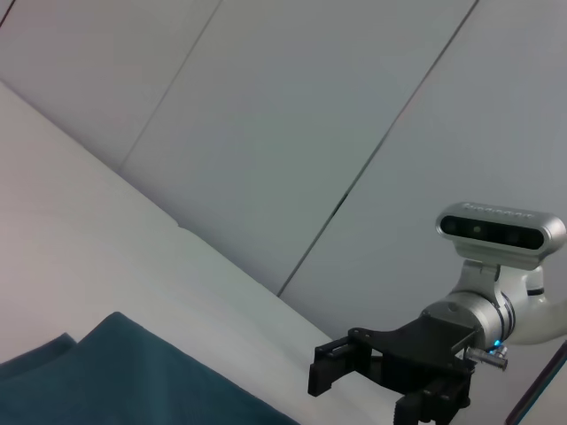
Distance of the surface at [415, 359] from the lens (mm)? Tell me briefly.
369 millimetres.
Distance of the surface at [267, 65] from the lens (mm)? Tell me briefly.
933 millimetres.
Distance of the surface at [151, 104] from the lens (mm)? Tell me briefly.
1002 millimetres.
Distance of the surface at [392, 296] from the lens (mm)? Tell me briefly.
851 millimetres.
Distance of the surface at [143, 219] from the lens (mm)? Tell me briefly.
830 millimetres.
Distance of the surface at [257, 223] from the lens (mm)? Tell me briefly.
926 millimetres.
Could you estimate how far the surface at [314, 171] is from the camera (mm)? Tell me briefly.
It's roughly 899 millimetres from the lens.
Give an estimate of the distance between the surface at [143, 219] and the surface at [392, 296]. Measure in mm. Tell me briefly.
407 millimetres
